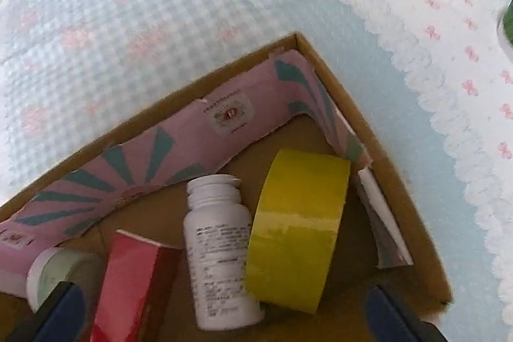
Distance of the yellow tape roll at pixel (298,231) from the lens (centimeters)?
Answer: Close to 15.6 centimeters.
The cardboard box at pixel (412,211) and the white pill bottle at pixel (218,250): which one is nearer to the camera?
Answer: The cardboard box is closer to the camera.
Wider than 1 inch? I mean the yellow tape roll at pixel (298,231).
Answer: yes
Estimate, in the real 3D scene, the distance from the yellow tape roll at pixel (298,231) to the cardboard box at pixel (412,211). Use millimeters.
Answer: 56 millimeters or so.
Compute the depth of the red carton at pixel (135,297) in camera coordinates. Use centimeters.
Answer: 23.4 centimeters from the camera.
